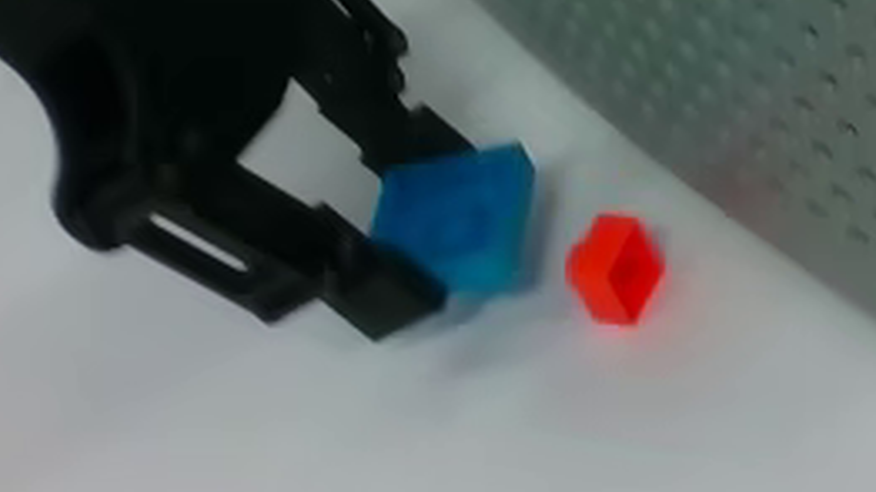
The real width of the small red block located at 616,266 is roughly 2 centimetres.
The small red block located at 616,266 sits 39 centimetres from the camera.
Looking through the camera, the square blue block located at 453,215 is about 41 centimetres away.
